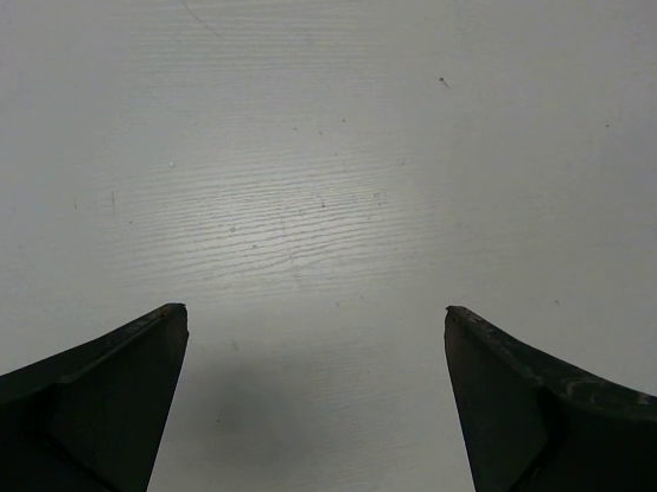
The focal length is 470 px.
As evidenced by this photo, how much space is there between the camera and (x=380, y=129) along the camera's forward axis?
1.175 ft

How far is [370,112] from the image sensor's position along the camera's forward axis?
0.358 m

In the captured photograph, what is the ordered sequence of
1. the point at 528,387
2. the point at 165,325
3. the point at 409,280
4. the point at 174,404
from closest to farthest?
1. the point at 528,387
2. the point at 165,325
3. the point at 174,404
4. the point at 409,280

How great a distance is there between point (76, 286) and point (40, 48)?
0.165 m

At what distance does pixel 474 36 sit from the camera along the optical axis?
380mm

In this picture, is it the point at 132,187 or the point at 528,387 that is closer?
the point at 528,387

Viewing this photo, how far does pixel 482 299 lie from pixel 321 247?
0.433ft

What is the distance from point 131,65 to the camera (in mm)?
330

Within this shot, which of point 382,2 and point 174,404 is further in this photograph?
point 382,2

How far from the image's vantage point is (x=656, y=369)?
383 millimetres

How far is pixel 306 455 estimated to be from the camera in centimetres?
32.6

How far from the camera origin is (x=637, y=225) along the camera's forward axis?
15.43 inches

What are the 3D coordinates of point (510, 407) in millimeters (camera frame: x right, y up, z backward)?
(37, -33, -93)

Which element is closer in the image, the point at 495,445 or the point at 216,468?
the point at 495,445

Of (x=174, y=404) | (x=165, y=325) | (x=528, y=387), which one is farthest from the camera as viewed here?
(x=174, y=404)

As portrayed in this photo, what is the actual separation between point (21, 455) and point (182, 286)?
0.256 m

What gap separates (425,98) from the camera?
36.7cm

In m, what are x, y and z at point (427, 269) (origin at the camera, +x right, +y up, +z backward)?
(0.076, -0.018, -0.355)

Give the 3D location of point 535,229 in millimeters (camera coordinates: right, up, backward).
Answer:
(167, 13, -374)

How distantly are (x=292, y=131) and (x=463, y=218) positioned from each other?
147 millimetres

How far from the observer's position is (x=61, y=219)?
0.313m

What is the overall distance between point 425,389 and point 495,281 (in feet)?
0.330

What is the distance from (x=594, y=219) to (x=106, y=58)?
0.396 metres
